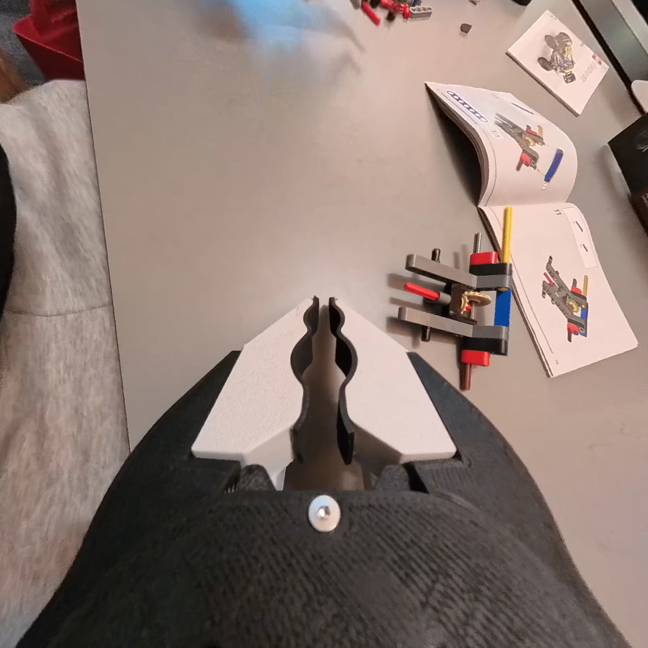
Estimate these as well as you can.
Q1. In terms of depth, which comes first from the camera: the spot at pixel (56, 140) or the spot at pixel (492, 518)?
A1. The spot at pixel (492, 518).

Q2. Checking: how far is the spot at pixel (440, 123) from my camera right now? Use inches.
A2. 9.1in.

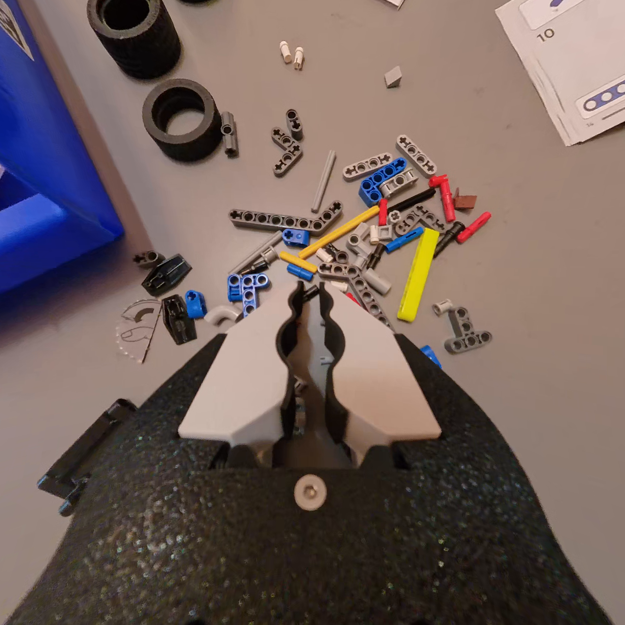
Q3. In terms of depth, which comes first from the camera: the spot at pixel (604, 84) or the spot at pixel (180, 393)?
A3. The spot at pixel (180, 393).

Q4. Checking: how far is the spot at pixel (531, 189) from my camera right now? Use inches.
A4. 6.3in.

